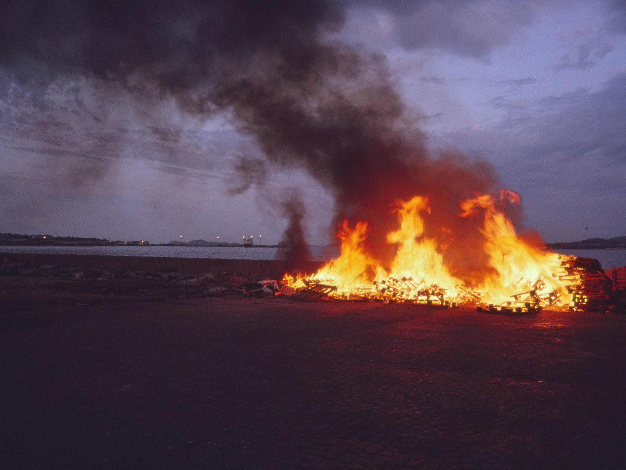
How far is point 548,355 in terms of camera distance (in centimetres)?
656

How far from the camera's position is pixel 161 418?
12.8 feet

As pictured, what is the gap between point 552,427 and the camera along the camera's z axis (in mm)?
3850

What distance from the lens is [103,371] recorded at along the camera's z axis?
5372 millimetres

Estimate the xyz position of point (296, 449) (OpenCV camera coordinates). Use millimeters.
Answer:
(-137, 1755, 3334)

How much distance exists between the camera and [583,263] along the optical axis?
13537 millimetres

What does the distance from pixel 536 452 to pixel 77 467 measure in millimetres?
3603

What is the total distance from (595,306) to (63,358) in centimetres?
1367

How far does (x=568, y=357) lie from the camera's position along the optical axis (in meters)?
6.40

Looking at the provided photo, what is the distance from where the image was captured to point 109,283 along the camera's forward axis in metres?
18.4

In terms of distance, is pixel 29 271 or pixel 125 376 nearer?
pixel 125 376

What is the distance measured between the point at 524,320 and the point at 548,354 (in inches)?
159

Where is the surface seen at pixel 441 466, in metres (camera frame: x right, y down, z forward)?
(0.98, 1.77, 3.12)

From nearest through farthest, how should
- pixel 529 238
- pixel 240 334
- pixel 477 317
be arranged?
1. pixel 240 334
2. pixel 477 317
3. pixel 529 238

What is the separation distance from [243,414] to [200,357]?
2.36 m

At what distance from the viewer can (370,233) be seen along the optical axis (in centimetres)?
1858

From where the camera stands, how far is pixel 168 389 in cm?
473

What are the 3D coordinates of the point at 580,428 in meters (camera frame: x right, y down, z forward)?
(2.49, 1.80, 3.81)

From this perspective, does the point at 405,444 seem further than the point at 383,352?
No

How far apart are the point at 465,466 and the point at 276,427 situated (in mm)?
1623

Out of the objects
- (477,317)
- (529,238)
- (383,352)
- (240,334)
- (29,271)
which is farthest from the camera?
(29,271)

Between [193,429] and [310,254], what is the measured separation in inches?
796
